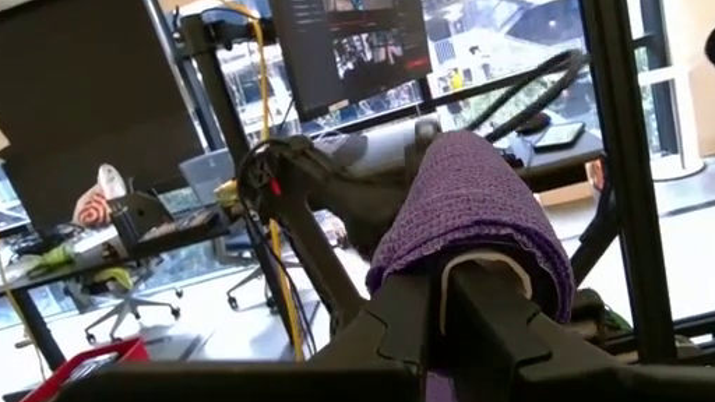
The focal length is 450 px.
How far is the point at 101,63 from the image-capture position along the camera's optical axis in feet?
10.023

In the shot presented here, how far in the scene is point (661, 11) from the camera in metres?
2.542

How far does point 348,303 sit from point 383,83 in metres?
0.647

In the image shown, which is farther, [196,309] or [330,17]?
[196,309]

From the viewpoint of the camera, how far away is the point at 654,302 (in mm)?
499

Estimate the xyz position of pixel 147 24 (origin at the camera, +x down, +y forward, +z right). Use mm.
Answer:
(-1148, 2996, -1362)

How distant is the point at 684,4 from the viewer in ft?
7.939

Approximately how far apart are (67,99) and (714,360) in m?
3.614

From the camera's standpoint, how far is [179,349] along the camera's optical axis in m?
2.762

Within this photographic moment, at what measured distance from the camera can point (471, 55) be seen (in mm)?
2993

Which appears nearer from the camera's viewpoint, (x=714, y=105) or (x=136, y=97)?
(x=714, y=105)

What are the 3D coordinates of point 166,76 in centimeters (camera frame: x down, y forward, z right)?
(-82.9, 305.8, -125.9)

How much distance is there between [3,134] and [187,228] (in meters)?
2.187

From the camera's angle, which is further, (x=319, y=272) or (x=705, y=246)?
(x=705, y=246)

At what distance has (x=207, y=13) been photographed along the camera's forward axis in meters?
0.954

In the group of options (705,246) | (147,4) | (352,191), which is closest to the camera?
(352,191)

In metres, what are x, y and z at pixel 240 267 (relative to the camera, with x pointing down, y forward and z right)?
(0.480, 3.328, -0.839)

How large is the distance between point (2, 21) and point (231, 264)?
2.142 meters

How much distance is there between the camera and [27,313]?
251.3 centimetres

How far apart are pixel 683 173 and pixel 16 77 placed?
14.055 feet

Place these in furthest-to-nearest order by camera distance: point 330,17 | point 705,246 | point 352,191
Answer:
point 705,246 > point 330,17 > point 352,191

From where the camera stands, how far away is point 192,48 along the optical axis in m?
0.935

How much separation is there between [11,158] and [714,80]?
4.513 metres
